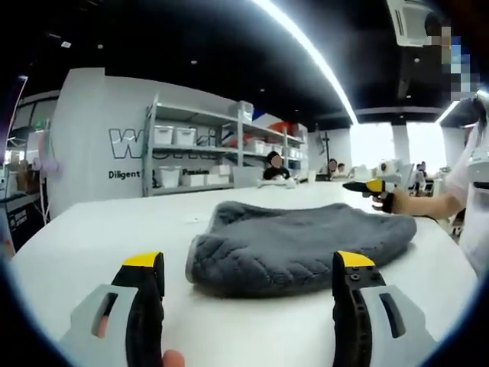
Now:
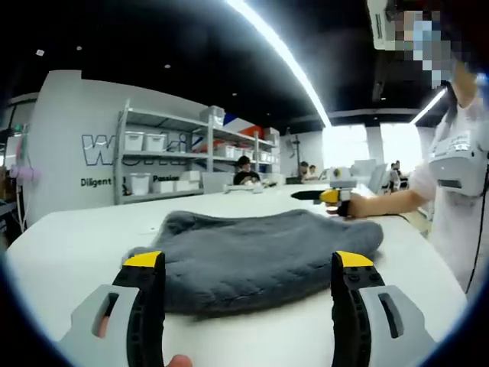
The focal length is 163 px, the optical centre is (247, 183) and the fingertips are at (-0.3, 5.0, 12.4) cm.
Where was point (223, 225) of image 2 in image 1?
[271, 216]
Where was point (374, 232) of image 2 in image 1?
[408, 226]
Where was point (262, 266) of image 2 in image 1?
[308, 254]
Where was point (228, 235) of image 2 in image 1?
[277, 226]
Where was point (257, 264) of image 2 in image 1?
[305, 252]
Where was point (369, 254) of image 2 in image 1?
[403, 245]
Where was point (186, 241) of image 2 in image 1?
[237, 231]
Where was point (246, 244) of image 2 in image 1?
[293, 234]
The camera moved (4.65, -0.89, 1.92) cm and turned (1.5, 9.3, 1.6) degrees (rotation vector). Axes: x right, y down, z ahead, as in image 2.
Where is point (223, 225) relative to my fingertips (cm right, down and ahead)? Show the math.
Match in image 1: (271, 216)
Lens distortion: too large to triangulate
Depth ≈ 31.8 cm
Right of the camera ≈ -4.9 cm
Down from the camera ≈ 8.6 cm
Offset = (right, down, depth) - fingertips = (-4.9, 8.6, 31.8) - (-0.3, 5.0, 12.4) = (-4.6, 3.6, 19.4) cm
Would the fingertips close on that exact spot? no
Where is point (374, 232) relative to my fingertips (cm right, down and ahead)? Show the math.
Match in image 1: (408, 226)
Lens distortion: too large to triangulate
Depth ≈ 17.6 cm
Right of the camera ≈ 18.7 cm
Down from the camera ≈ 7.2 cm
Offset = (right, down, depth) - fingertips = (18.7, 7.2, 17.6) - (-0.3, 5.0, 12.4) = (19.0, 2.2, 5.2) cm
Would the fingertips close on that exact spot? no
